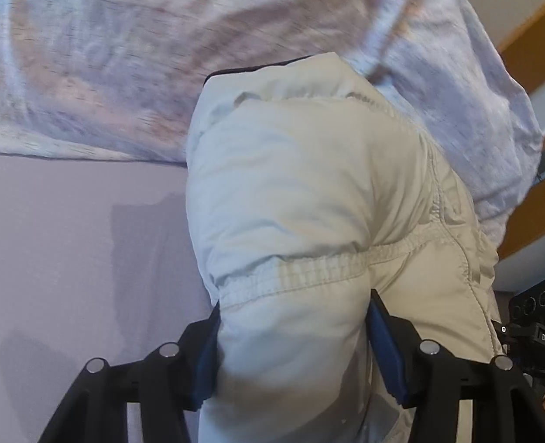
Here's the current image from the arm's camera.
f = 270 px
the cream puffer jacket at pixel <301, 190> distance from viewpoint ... 10.3 centimetres
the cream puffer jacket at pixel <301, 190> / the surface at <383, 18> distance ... 25.9 centimetres
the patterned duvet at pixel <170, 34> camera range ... 16.6 centimetres
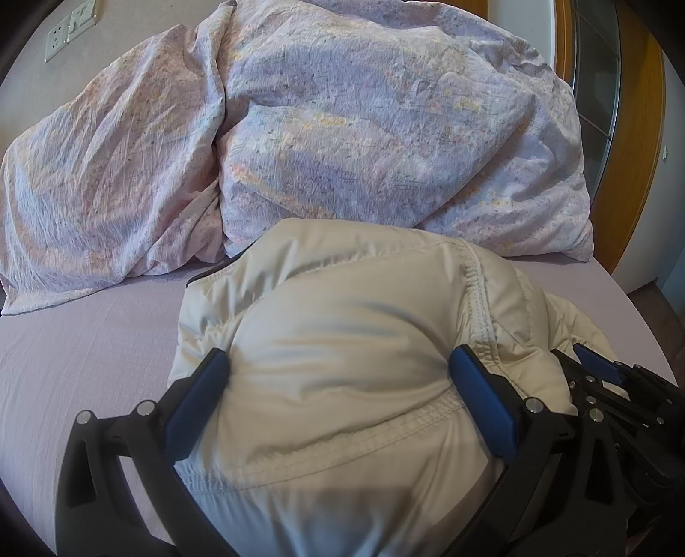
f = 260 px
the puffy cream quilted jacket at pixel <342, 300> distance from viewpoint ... 10.2 centimetres
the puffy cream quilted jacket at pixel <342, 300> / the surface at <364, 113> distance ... 20.6 centimetres
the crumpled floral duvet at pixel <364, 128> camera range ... 22.1 centimetres
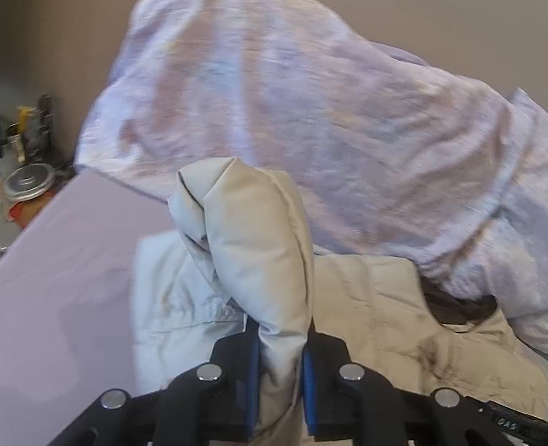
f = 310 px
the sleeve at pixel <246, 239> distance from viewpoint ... 10.5 centimetres
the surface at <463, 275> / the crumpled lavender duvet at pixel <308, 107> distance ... 35.3 centimetres
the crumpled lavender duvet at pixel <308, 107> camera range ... 33.6 centimetres
